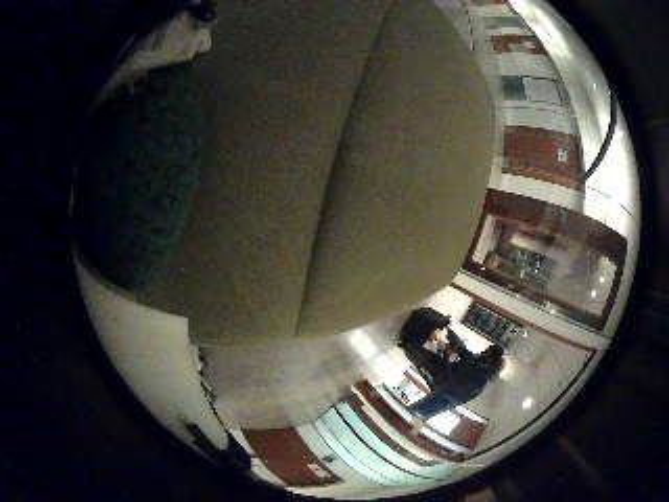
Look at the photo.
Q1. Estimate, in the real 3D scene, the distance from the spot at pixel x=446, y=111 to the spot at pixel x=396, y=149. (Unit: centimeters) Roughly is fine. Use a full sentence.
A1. The real-world distance between the spot at pixel x=446, y=111 and the spot at pixel x=396, y=149 is approximately 14 centimeters.

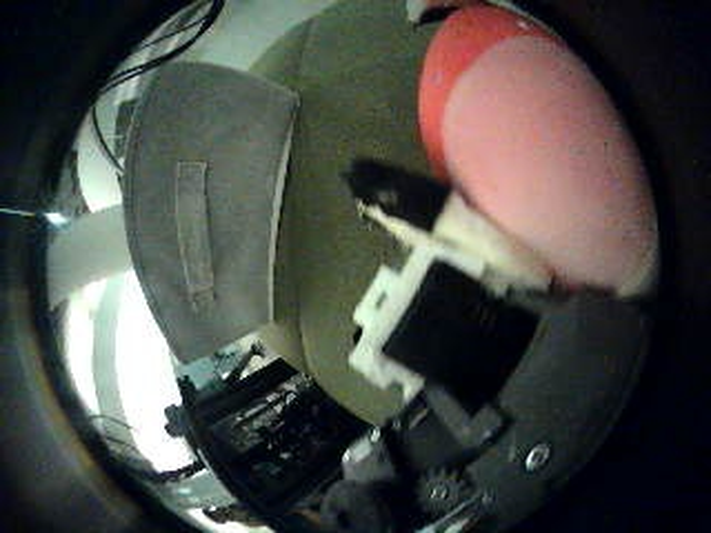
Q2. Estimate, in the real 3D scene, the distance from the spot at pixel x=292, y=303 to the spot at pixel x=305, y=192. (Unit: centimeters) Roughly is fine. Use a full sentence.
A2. The real-world distance between the spot at pixel x=292, y=303 and the spot at pixel x=305, y=192 is approximately 14 centimeters.

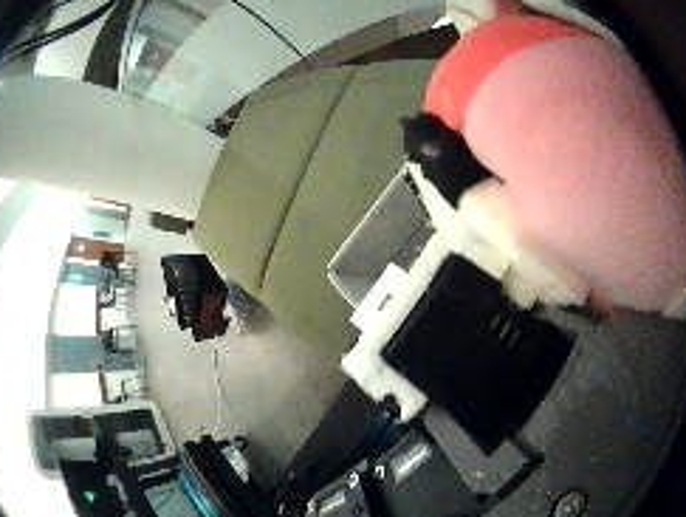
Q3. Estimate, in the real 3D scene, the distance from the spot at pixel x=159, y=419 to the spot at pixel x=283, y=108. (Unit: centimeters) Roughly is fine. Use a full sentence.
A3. The real-world distance between the spot at pixel x=159, y=419 and the spot at pixel x=283, y=108 is approximately 390 centimeters.

